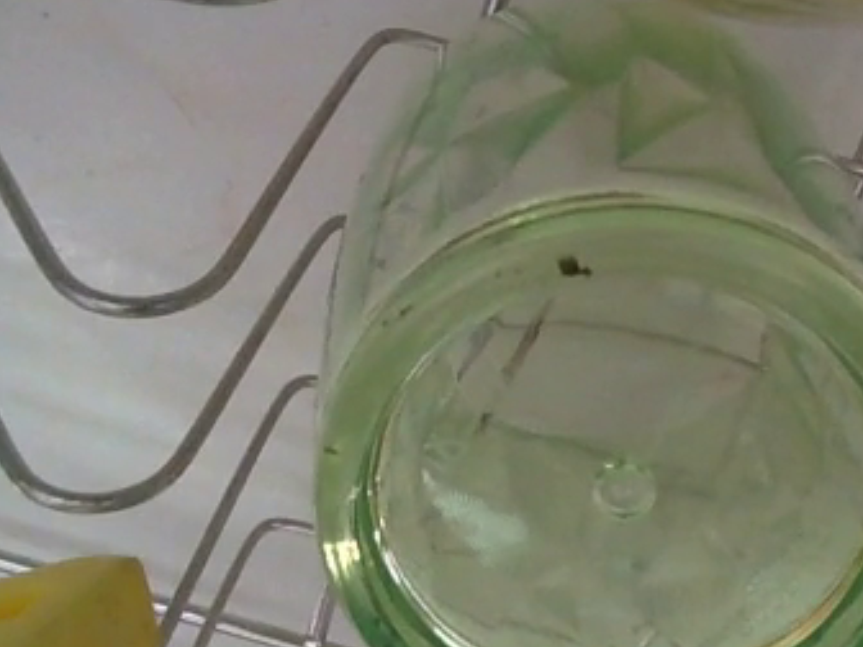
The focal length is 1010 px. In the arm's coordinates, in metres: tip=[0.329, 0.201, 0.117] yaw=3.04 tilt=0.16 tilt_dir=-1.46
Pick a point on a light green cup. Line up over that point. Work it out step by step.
Light green cup: pixel (622, 494)
Where the gripper would land: (554, 609)
Offset right in the image: about 0.006 m
Offset up in the image: about 0.012 m
Image right, in the arm's axes = (cos(yaw), sin(yaw)) = (cos(3.04), sin(3.04)) = (-0.995, 0.101)
Image up, in the arm's axes = (-sin(yaw), cos(yaw)) = (-0.101, -0.995)
Move = offset right * image right + offset up * image up = 0.006 * (-0.995, 0.101) + 0.012 * (-0.101, -0.995) = (-0.007, -0.011) m
Goal = tip + move = (0.329, 0.201) + (-0.007, -0.011) = (0.322, 0.190) m
Distance to move = sqrt((-0.007)^2 + (-0.011)^2) = 0.013 m
Lined up to begin with (within 0.02 m)? 0.013 < 0.02, so yes
